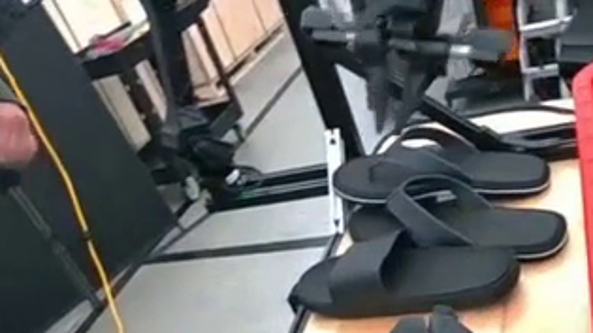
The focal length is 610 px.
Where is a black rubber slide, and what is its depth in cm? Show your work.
Position in the image: (464, 221)
Opposite edges: (386, 207), (566, 227)
Apparent span = √((566 - 386)² + (227 - 207)²) = 181 px
True span ≈ 20.8 cm
Distance from the camera = focal length · true span / apparent span = 610 · 20.8 / 181 = 70.1 cm
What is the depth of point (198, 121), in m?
0.95
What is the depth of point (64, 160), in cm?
253.3
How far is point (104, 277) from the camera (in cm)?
261.7
